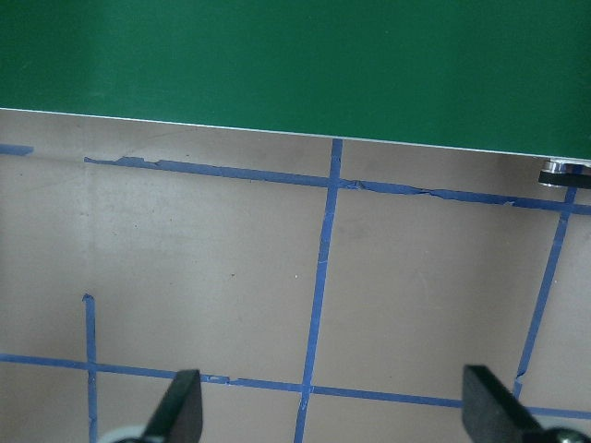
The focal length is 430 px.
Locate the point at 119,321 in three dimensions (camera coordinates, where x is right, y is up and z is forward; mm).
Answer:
(-196, -110, 473)

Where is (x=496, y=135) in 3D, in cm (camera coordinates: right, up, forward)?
(15.9, 6.9, 34.3)

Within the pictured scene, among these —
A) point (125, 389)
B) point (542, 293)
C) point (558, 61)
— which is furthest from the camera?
point (125, 389)

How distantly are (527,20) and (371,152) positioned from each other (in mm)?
165

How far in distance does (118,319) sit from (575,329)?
0.500 meters

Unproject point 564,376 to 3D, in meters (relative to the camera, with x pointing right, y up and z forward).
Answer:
(0.301, -0.174, 0.480)

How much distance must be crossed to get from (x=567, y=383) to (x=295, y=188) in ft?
1.242

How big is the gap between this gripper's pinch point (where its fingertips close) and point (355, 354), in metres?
0.335

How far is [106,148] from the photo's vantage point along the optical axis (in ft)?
1.395

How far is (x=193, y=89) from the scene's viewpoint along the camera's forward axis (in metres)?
0.339

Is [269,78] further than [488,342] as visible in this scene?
No

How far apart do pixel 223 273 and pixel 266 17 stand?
25.4 cm

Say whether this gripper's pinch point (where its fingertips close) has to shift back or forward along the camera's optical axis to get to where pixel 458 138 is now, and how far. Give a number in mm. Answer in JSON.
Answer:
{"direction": "forward", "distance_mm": 184}

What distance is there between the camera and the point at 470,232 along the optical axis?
1.445 feet

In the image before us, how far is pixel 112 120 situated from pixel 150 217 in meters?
0.102

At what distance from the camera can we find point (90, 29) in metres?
0.329

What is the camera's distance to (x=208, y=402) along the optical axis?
0.498 meters

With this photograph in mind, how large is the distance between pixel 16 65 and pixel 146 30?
10.8cm

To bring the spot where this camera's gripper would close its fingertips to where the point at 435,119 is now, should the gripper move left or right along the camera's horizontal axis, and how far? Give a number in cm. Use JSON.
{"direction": "right", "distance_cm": 9.8}

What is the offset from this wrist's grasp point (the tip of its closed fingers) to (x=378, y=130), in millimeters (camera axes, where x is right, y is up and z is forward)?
(53, 130, 183)

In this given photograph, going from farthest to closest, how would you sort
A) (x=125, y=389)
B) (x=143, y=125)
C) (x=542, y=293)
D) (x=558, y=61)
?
(x=125, y=389) → (x=542, y=293) → (x=143, y=125) → (x=558, y=61)

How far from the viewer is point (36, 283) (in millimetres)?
463

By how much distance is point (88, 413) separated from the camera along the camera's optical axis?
1.655 ft

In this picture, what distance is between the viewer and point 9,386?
0.497m

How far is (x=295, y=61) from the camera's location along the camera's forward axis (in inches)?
13.10

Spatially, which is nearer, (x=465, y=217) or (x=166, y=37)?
(x=166, y=37)
